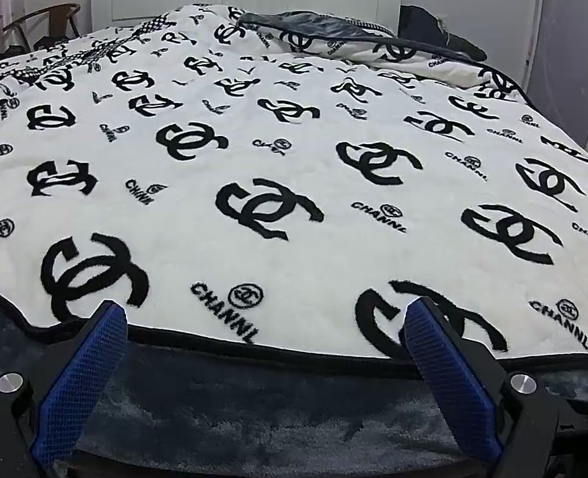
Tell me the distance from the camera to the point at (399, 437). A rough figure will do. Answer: Looks like 226mm.
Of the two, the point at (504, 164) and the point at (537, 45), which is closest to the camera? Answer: That's the point at (504, 164).
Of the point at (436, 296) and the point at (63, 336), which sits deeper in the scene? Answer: The point at (436, 296) is the more distant one.
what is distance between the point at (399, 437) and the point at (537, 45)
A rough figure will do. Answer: I get 2872mm.
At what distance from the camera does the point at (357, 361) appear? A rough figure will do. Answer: 247mm from the camera.
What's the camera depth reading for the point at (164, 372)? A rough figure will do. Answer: It's roughly 234mm from the lens.
